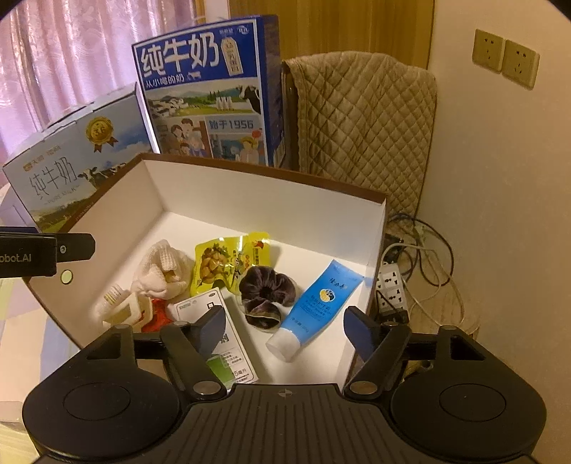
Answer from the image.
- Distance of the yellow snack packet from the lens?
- 32.6 cm
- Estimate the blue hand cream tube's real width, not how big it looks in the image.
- 4.1 cm
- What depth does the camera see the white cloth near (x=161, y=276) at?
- 27.5 cm
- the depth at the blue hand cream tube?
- 30.3 cm
